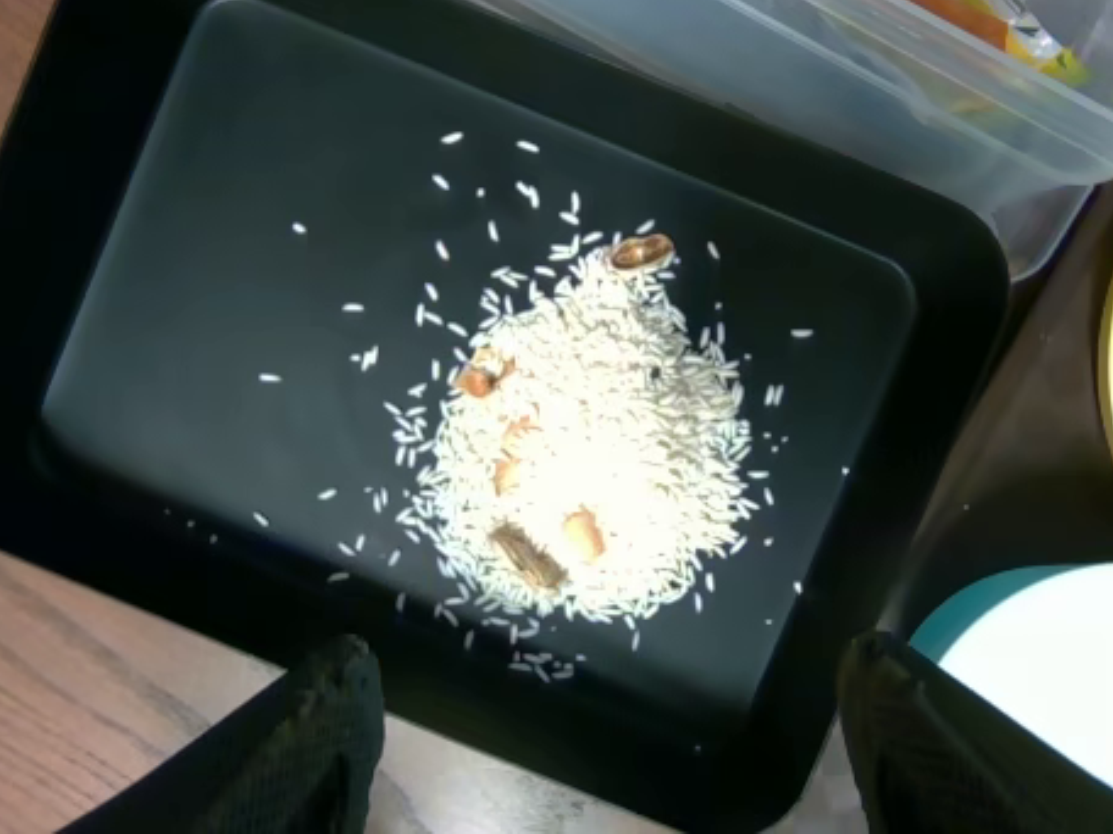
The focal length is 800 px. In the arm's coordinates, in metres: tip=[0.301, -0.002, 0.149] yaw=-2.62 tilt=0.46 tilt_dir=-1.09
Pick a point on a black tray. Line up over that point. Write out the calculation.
Black tray: pixel (106, 484)
Spot straight below the gripper: (590, 508)
Gap right in the picture ≈ -0.157 m
Gap up in the picture ≈ 0.005 m
Picture right, in the arm's axes = (cos(yaw), sin(yaw)) = (cos(-2.62), sin(-2.62)) = (-0.867, -0.498)
Picture up, in the arm's axes = (-sin(yaw), cos(yaw)) = (0.498, -0.867)
Move = gap right × picture right + gap up × picture up = -0.157 × (-0.867, -0.498) + 0.005 × (0.498, -0.867) = (0.139, 0.074) m
Target = tip + move = (0.301, -0.002) + (0.139, 0.074) = (0.440, 0.072) m
Distance to move = √(0.139² + 0.074²) = 0.157 m
Lined up before the move (within 0.02 m)? 0.157 ≥ 0.02, so no
